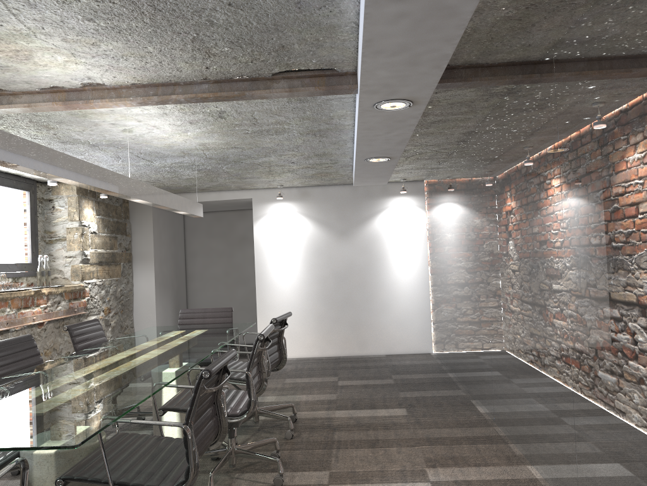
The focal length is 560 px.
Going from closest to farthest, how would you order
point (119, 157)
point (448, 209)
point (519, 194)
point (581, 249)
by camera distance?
point (581, 249), point (519, 194), point (119, 157), point (448, 209)

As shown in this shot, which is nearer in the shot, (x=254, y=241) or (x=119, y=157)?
(x=119, y=157)

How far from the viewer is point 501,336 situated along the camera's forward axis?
3.69 m

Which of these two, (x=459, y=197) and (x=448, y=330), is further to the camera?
(x=448, y=330)

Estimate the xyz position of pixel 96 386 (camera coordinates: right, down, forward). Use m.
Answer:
(-0.99, 0.63, 2.45)

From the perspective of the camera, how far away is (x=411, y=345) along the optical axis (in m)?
6.97

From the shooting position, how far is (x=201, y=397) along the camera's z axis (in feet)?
7.25

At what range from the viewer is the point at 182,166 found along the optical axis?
5.29 metres

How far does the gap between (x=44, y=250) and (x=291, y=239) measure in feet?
9.17

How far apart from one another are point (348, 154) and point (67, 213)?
119 inches

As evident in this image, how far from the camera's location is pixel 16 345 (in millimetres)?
3300

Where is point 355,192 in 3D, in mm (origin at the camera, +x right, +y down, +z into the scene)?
(402, -640, 7054)

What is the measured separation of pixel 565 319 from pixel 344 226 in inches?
181

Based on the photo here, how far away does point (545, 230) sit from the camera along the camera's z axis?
9.15 ft

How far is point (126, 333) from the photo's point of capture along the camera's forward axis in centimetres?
688

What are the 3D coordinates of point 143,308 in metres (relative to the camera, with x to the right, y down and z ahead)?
(-2.29, 0.83, 7.14)

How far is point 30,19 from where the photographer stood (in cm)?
207

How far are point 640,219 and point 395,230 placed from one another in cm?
514

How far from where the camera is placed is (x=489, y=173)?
3.83m

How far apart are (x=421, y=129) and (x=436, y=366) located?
299 centimetres

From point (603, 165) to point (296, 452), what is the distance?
249cm

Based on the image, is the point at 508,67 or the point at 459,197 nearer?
the point at 508,67

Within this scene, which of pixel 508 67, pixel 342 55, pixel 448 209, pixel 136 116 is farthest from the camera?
pixel 448 209
